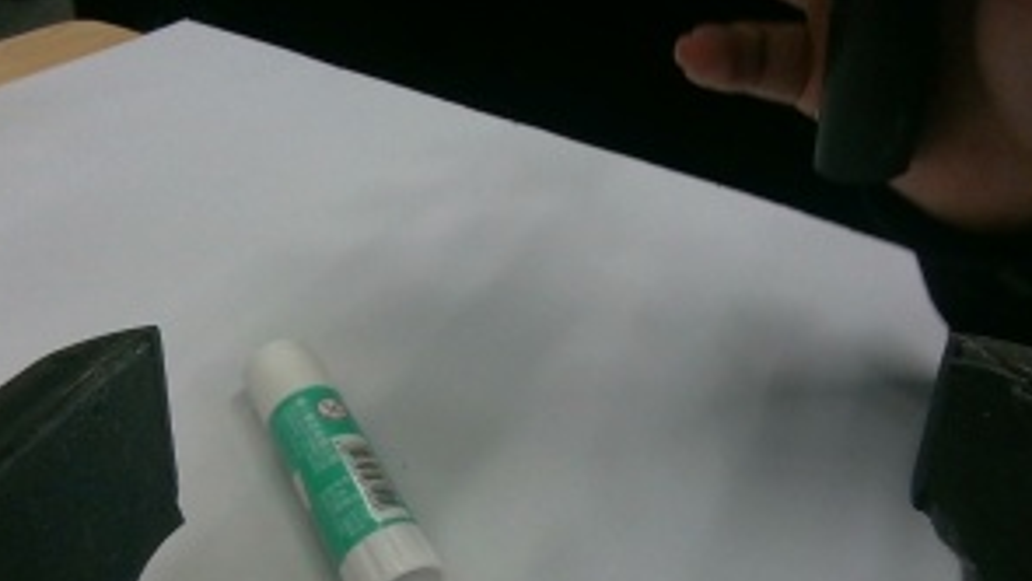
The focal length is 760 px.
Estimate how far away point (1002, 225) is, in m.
0.208
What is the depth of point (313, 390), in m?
0.236
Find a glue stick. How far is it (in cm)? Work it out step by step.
Pixel: (344, 477)
Opposite edges: (302, 497), (380, 458)
Apparent size = √((380 - 302)² + (497 - 458)²) = 87 px
Physical size ≈ 2.4 cm
Depth = focal length × physical size / apparent size = 760 × 2.4 / 87 = 21.0 cm
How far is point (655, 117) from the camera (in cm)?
87.4
